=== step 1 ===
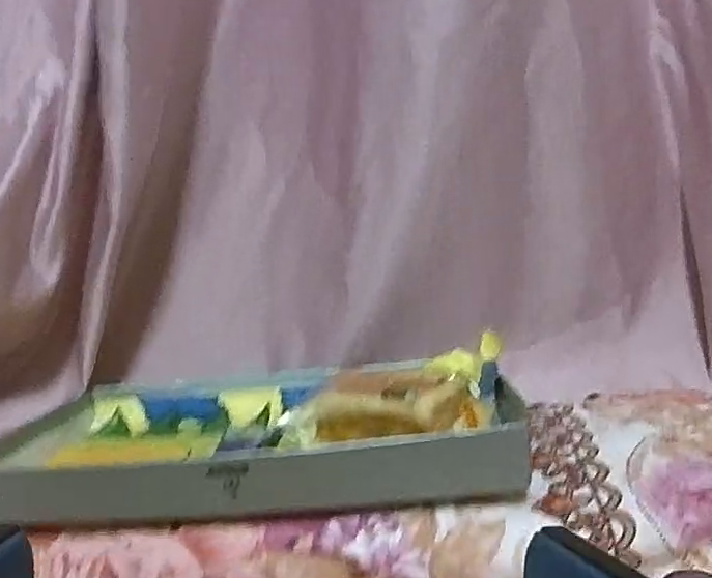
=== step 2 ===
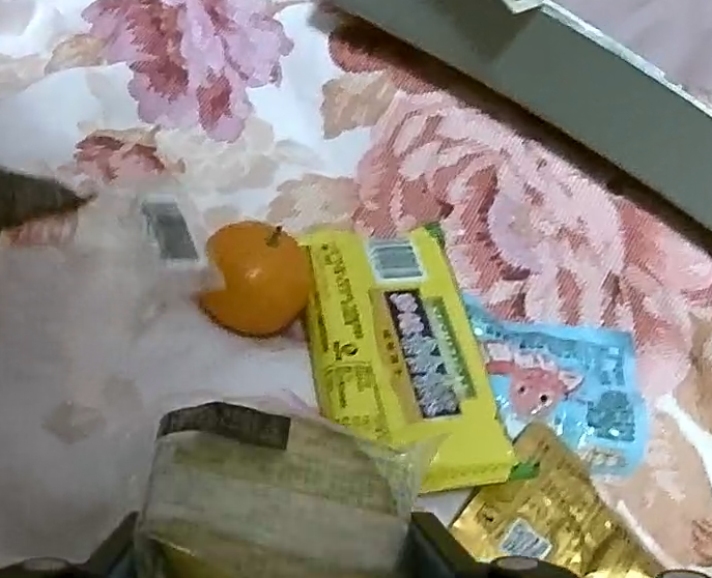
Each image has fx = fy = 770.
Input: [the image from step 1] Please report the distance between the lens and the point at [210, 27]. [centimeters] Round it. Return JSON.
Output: {"answer_cm": 71}
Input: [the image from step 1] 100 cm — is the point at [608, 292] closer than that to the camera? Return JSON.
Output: {"answer": true}
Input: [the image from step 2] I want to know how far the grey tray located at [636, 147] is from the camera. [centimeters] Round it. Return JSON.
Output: {"answer_cm": 26}
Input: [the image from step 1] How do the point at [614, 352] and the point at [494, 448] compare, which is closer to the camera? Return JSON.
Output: {"answer": "point at [494, 448]"}
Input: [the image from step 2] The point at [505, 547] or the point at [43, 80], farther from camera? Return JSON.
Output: {"answer": "point at [43, 80]"}
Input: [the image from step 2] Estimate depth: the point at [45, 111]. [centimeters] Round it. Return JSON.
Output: {"answer_cm": 27}
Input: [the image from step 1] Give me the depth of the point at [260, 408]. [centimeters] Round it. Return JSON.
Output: {"answer_cm": 64}
